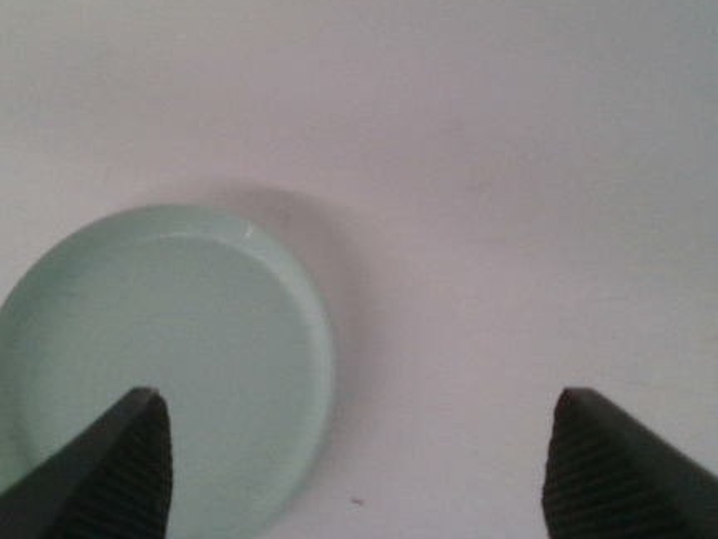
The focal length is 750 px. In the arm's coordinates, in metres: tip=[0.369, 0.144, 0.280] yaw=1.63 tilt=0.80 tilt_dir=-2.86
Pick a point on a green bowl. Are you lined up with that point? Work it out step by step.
Green bowl: pixel (155, 375)
Spot straight below the gripper: (457, 533)
Offset right in the image ≈ -0.156 m
Offset up in the image ≈ 0.079 m
Image right, in the arm's axes = (cos(yaw), sin(yaw)) = (cos(1.63), sin(1.63)) = (-0.059, 0.998)
Image up, in the arm's axes = (-sin(yaw), cos(yaw)) = (-0.998, -0.059)
Move = offset right × image right + offset up × image up = -0.156 × (-0.059, 0.998) + 0.079 × (-0.998, -0.059) = (-0.070, -0.160) m
Target = tip + move = (0.369, 0.144) + (-0.070, -0.160) = (0.299, -0.016) m
Distance to move = √((-0.070)² + (-0.160)²) = 0.175 m
Lined up (within 0.02 m)? 0.175 ≥ 0.02, so no
